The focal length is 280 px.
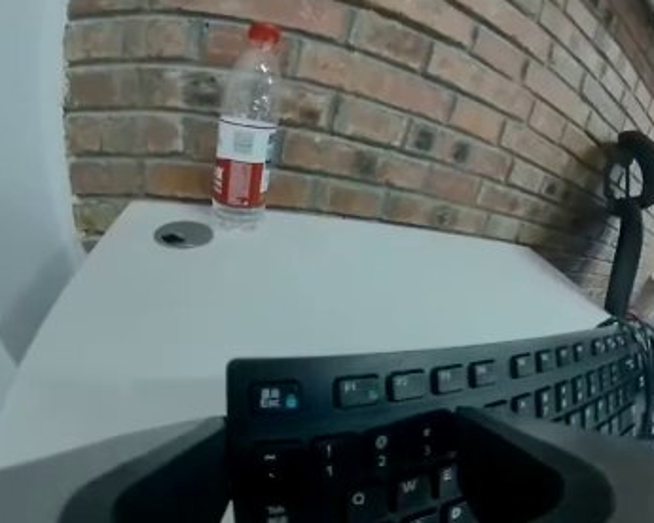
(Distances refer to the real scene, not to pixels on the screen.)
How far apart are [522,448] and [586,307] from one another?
528 mm

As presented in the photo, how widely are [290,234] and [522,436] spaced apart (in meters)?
0.331

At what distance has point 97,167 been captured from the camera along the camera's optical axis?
321mm

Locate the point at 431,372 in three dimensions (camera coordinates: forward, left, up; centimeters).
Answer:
(10.3, -4.1, -4.3)

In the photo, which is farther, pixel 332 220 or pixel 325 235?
pixel 332 220

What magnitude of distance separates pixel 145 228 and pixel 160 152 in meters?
0.109

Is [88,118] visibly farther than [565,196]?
No

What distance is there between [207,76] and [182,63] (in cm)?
3.4

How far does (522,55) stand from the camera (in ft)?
1.203

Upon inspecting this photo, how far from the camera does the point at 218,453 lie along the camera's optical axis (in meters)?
0.081

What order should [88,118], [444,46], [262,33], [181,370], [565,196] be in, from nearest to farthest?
[181,370]
[262,33]
[88,118]
[444,46]
[565,196]

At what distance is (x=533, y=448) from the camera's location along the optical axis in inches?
2.30

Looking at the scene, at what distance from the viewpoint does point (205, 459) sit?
2.96 inches

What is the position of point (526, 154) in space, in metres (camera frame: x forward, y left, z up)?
(0.471, -0.380, 0.212)

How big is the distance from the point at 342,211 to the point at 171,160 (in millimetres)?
257

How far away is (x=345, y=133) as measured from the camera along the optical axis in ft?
1.267

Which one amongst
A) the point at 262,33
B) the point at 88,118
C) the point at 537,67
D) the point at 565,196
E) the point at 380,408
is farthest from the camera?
the point at 565,196

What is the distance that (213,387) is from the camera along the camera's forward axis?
165 millimetres

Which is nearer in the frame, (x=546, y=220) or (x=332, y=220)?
(x=332, y=220)

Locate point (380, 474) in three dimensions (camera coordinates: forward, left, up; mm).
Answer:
(91, -20, -81)

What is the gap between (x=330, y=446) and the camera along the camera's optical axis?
0.091 meters

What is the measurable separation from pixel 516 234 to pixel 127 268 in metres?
0.703

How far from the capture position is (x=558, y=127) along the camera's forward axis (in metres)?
0.454
